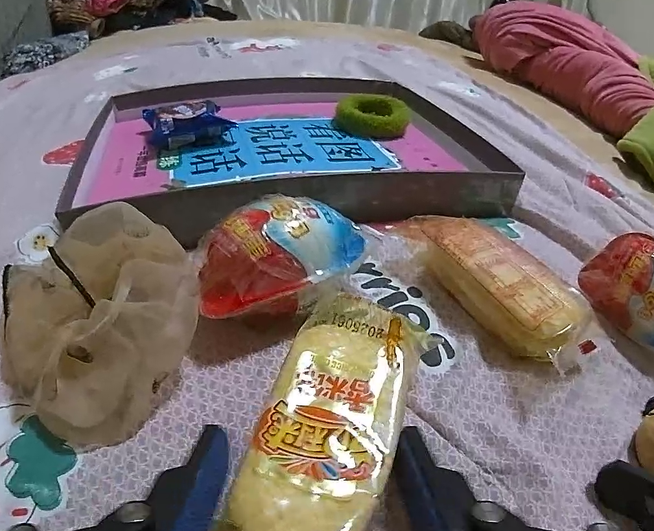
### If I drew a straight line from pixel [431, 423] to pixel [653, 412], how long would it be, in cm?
10.3 cm.

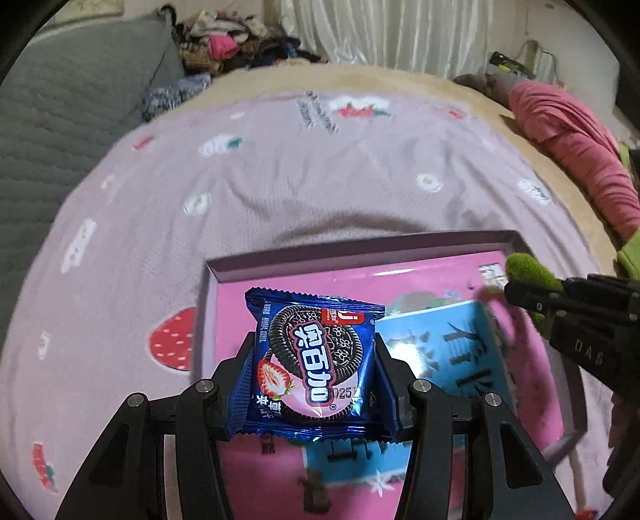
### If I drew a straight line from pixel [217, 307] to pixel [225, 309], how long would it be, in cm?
0.8 cm.

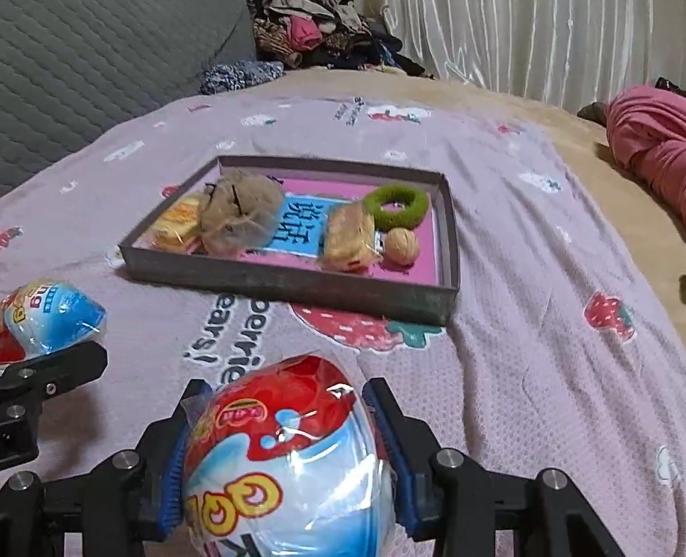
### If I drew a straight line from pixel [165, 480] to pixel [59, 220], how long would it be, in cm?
47.1 cm.

